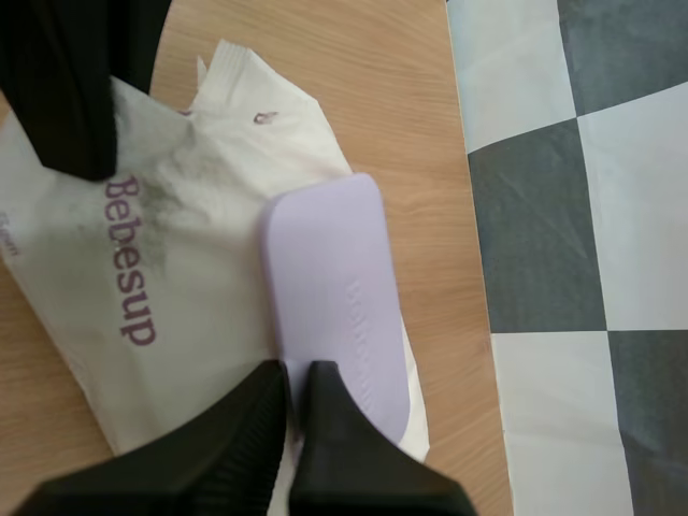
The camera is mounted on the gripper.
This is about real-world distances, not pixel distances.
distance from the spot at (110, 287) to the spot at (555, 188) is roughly thirty-one centimetres
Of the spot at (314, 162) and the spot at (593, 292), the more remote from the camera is the spot at (593, 292).
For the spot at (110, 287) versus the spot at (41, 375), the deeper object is the spot at (41, 375).
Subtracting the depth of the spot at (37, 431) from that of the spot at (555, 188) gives sixteen centimetres.
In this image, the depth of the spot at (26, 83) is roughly ten centimetres.
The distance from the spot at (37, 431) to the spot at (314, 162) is fourteen centimetres.
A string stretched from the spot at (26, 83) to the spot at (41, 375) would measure eleven centimetres.
